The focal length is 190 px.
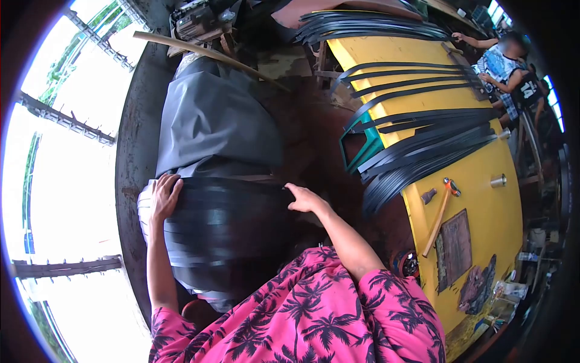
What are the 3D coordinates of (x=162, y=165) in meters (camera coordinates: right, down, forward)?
(-0.554, -0.119, 0.687)

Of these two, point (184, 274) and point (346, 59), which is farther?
point (346, 59)

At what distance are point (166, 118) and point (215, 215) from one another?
21.90 inches

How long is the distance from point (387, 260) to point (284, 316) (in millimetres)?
1323

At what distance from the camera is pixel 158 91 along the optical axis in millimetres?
1017

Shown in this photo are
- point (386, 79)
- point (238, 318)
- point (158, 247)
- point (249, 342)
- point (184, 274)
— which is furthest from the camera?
point (386, 79)

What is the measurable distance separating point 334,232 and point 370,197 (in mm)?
351

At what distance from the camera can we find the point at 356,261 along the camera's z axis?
361 millimetres

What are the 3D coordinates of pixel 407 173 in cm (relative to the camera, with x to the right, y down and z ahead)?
(45.1, -6.9, 58.7)

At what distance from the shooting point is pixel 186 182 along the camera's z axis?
0.519 meters

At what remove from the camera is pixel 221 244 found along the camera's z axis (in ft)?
1.942

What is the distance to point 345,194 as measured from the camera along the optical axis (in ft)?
4.249

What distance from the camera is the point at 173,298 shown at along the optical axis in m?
0.321

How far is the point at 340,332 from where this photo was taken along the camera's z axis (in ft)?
0.593

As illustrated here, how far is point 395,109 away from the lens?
62.6 centimetres

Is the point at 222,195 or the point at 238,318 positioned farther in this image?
the point at 222,195

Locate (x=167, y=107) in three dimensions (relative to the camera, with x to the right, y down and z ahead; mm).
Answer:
(-583, -411, 701)

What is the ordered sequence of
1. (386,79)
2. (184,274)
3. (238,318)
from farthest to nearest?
(386,79), (184,274), (238,318)

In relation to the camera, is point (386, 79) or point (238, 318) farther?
point (386, 79)

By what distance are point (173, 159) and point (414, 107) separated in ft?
3.455

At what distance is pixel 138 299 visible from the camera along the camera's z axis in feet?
1.671

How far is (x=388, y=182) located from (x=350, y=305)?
0.541m

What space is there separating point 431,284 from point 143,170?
1490 millimetres
